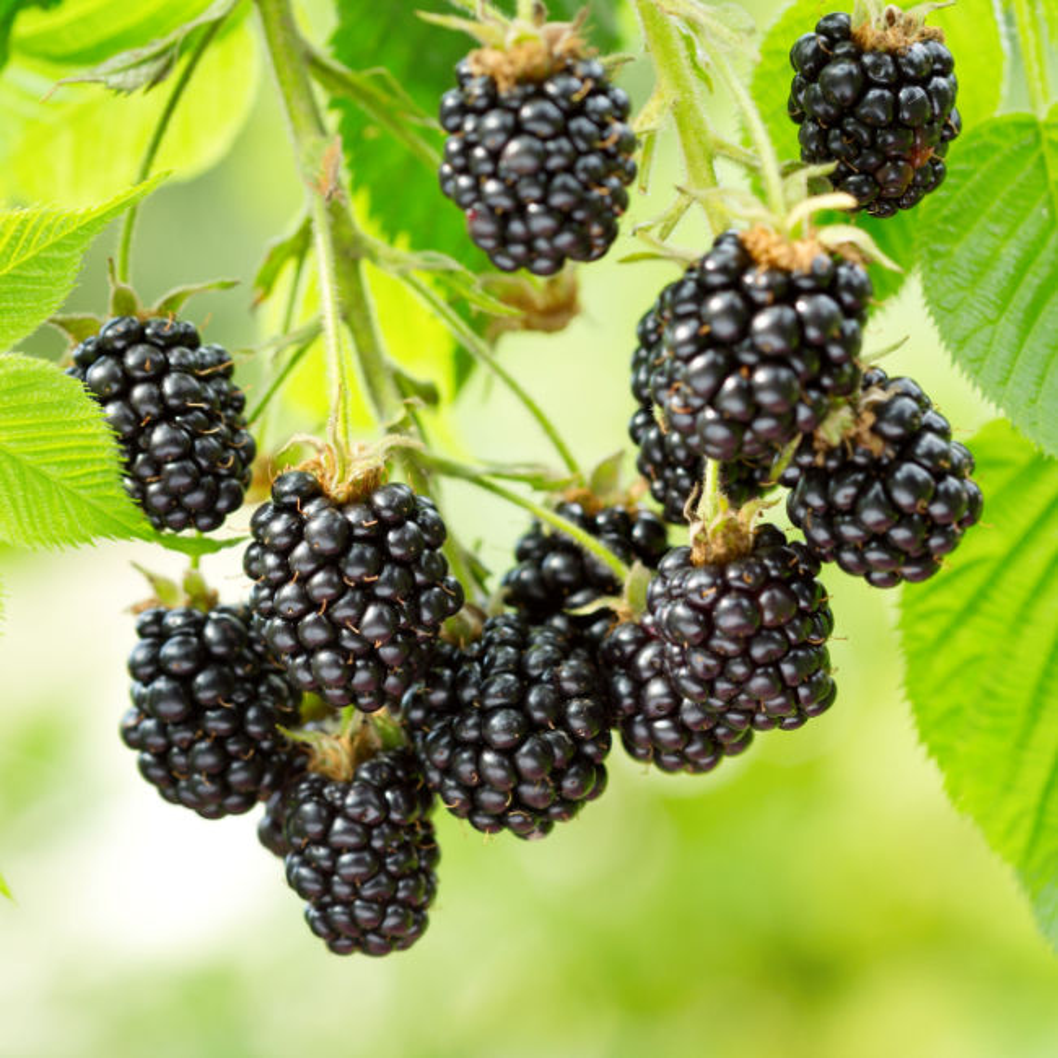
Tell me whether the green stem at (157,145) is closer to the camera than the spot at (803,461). no
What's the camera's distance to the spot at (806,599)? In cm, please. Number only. 17.4
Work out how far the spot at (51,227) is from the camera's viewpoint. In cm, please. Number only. 17.1
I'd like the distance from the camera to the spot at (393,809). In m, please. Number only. 0.193
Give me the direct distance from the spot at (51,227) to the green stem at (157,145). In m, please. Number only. 0.042
